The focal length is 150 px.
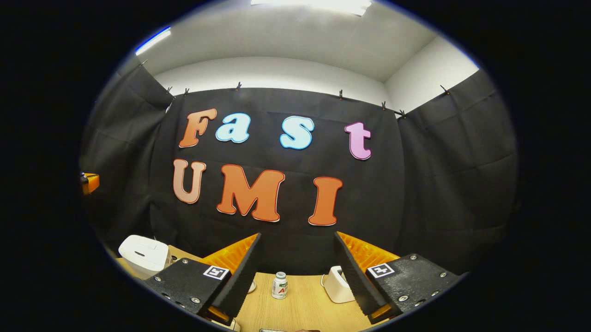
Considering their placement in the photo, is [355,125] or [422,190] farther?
[355,125]

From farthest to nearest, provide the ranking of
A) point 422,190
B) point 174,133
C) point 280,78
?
point 280,78 → point 174,133 → point 422,190

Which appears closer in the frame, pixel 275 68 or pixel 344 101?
pixel 344 101

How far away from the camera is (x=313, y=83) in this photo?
1.634 m

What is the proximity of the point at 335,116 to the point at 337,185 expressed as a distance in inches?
20.14

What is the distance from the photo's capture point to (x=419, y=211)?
2.050 feet

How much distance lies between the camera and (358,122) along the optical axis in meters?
0.923

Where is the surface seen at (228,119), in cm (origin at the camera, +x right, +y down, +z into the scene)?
(-45.4, -36.7, 84.8)

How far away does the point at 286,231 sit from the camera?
2.387ft

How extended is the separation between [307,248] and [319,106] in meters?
1.015

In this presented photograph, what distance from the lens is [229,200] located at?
742 millimetres

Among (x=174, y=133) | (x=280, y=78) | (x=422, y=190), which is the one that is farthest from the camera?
(x=280, y=78)

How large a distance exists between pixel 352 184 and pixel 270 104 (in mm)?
781

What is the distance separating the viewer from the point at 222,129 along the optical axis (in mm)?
828

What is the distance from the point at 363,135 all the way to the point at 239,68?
190.4cm

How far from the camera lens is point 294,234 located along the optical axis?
2.383ft

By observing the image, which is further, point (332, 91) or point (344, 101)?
point (332, 91)

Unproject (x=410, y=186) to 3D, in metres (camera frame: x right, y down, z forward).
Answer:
(0.747, 0.136, 0.756)

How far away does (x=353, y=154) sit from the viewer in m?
0.856

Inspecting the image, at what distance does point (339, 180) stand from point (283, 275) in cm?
61.6

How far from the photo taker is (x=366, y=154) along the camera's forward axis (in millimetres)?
864

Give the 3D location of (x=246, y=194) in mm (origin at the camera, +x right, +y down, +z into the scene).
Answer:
(-273, 160, 754)

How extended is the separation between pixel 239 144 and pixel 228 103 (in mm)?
412
